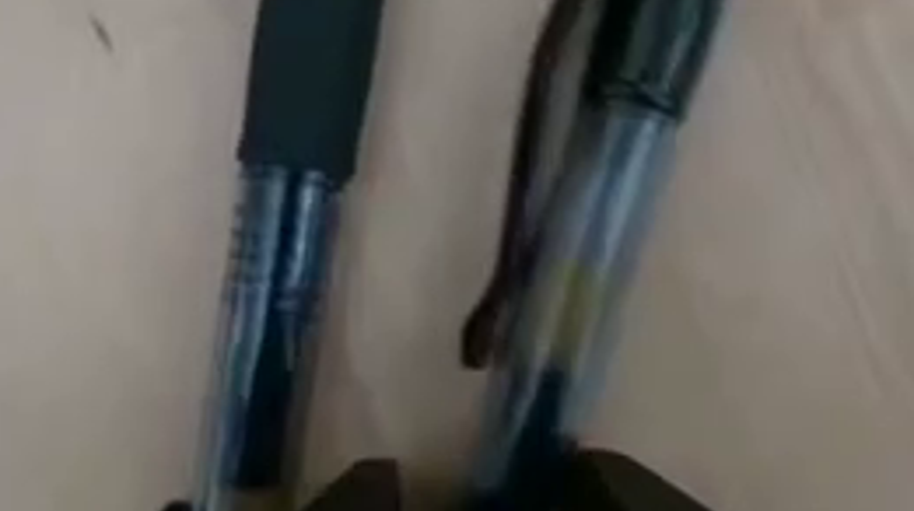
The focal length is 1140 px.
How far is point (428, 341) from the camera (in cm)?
10.2
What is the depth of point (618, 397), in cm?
10.1
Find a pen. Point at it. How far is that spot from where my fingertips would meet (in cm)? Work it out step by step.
Where the fingertips would meet: at (497, 510), depth ≈ 11.0 cm
Pen: at (316, 43), depth ≈ 9.8 cm
Forward = object depth - fingertip depth = 9.8 - 11.0 = -1.2 cm
Right of the fingertips ≈ -1.7 cm
Down from the fingertips ≈ -4.2 cm
Distance = sqrt(forward^2 + right^2 + down^2) = sqrt((-1.2)^2 + (-1.7)^2 + (-4.2)^2) = 4.7 cm
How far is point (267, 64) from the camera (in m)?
0.098
